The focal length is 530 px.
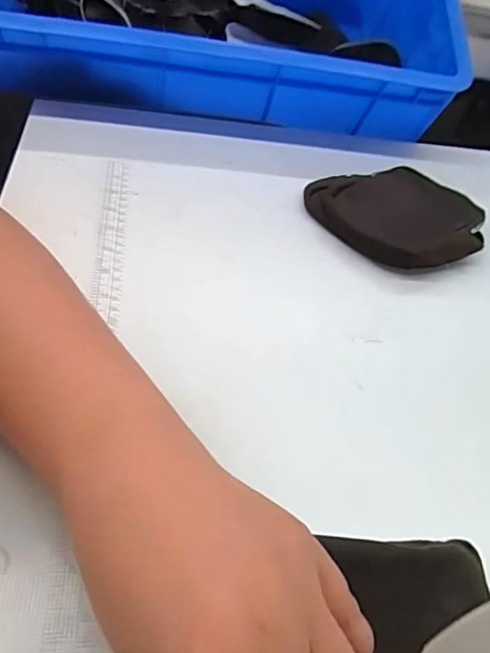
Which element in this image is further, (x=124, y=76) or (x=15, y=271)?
(x=124, y=76)

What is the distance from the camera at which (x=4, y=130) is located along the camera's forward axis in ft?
1.858

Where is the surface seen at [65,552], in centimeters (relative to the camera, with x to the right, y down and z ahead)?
(-8.4, 10.6, 25.1)

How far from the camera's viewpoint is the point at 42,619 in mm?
233

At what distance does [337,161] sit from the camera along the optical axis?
577 millimetres

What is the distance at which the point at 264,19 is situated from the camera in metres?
0.633

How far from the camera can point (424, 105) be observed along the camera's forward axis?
0.577 metres

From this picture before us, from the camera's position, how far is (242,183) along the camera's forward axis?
50.0cm

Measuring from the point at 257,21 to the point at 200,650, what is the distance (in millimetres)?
656

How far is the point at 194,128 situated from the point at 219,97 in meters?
0.043

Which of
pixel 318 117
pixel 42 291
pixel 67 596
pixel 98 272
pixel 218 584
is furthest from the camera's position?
pixel 318 117

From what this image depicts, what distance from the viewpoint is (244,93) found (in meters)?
0.552

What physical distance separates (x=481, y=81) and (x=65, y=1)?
639 millimetres

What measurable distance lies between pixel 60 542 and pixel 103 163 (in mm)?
336

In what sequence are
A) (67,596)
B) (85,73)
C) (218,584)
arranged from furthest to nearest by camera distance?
(85,73)
(67,596)
(218,584)

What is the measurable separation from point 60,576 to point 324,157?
47.7 cm

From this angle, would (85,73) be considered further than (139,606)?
Yes

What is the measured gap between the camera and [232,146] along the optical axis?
559 mm

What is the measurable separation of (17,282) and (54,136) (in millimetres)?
321

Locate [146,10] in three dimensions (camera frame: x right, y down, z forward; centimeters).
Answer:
(-10.5, -33.6, 56.3)

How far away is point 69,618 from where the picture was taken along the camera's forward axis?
0.234 meters

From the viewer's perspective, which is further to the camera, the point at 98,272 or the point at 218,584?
the point at 98,272

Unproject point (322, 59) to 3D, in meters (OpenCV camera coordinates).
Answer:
(0.077, -0.265, 0.528)
